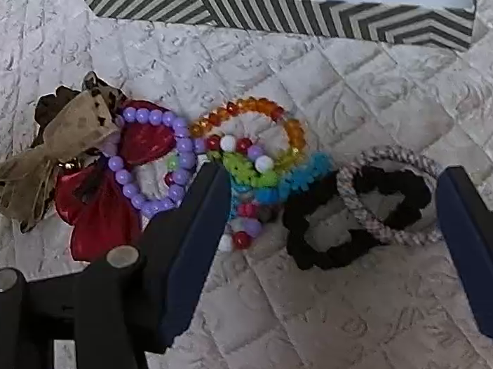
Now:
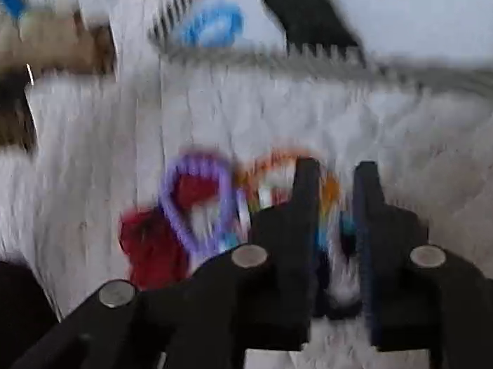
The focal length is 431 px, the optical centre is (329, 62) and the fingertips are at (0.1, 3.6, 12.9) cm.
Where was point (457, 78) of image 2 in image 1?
[418, 28]
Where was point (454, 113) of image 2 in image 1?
[416, 60]
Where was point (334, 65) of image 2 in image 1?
[293, 12]
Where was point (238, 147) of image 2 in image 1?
[185, 100]
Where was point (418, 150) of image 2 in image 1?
[384, 95]
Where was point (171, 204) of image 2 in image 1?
[118, 161]
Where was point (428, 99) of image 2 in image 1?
[389, 47]
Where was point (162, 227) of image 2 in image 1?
[105, 186]
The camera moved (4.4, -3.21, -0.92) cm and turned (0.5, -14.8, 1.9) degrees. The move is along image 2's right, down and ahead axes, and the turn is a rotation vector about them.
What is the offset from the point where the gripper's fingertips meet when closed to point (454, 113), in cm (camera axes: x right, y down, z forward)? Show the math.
In image 1: (416, 60)
Lens distortion: small
Without the rotation = (416, 60) rotated by (-0.5, 14.8, -1.9) degrees = (541, 59)
Shift in x = 541 - 454 = 87 px
Pixels from centre = 541 - 329 = 212 px
Depth = (focal length * move right - pixels from centre * move ahead) / shift = (431 * 4.4 - 212 * (-0.92)) / 87 = (1896.4 - (-195.04)) / 87 = 2091.44 / 87 = 24.0 cm
Right of the camera ≈ 7.2 cm
Down from the camera ≈ 3.0 cm
Offset = (right, down, depth) - fingertips = (7.2, 3.0, 24.0) - (0.1, 3.6, 12.9) = (7.1, -0.6, 11.1) cm
Would the fingertips close on that exact spot? no
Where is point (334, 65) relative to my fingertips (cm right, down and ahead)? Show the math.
In image 1: (293, 12)
Lens distortion: small
Without the rotation = (293, 12) rotated by (-0.5, 14.8, -1.9) degrees = (404, 15)
Shift in x = 404 - 334 = 70 px
Pixels from centre = 404 - 329 = 75 px
Depth = (focal length * move right - pixels from centre * move ahead) / shift = (431 * 4.4 - 75 * (-0.92)) / 70 = (1896.4 - (-69)) / 70 = 1965.4 / 70 = 28.1 cm
Right of the camera = (x - centre x) * depth / focal length = (334 - 329) * 28.1 / 431 = 0.3 cm
Down from the camera = (y - centre y) * depth / focal length = (65 - 62) * 28.1 / 431 = 0.2 cm
Offset = (right, down, depth) - fingertips = (0.3, 0.2, 28.1) - (0.1, 3.6, 12.9) = (0.2, -3.4, 15.2) cm
Would the fingertips close on that exact spot? no
